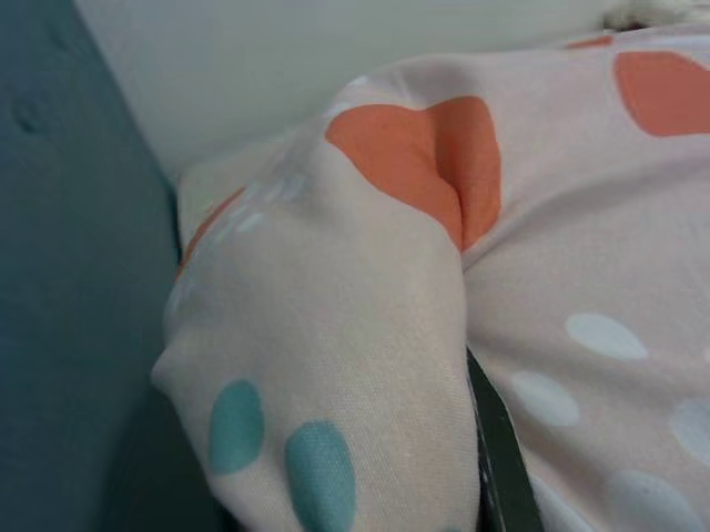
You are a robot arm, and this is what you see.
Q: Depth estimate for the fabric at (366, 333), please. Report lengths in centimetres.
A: about 7.1 centimetres
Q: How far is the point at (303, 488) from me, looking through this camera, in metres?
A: about 0.060 metres
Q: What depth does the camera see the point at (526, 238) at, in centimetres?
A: about 10.1 centimetres
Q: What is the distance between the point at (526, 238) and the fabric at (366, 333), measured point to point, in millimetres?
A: about 50 millimetres
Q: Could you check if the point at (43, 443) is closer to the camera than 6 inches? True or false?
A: false
